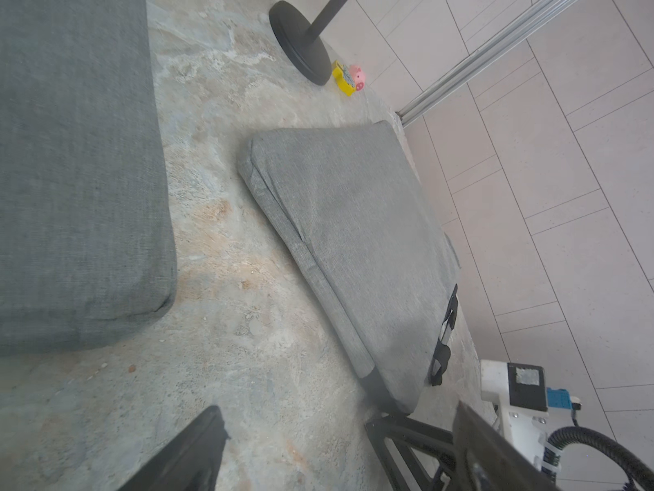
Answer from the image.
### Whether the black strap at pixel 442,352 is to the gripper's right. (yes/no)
yes

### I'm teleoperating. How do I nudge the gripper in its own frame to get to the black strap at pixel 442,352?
13.9 cm right; 19.7 cm down; 21.9 cm forward

